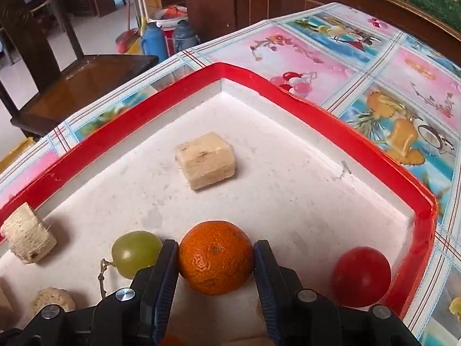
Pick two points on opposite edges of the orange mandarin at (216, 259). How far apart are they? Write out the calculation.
Physical span ~ 3.5 cm
Endpoints: (214, 220), (218, 295)
Span in the image = sqrt((218 - 214)**2 + (295 - 220)**2) = 75 px
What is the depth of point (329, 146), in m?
0.163
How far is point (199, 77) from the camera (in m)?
0.191
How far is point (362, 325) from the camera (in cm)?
6.3
